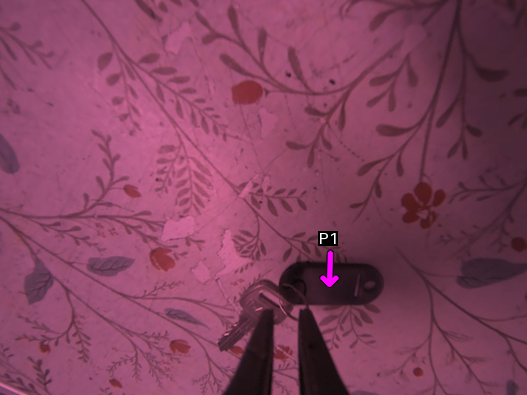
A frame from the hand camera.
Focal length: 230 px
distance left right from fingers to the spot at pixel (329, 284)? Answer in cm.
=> right 2.1
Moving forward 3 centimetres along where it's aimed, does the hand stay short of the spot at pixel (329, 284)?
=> Nope.
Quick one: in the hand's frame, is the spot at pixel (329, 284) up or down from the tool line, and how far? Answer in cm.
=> up 0.2
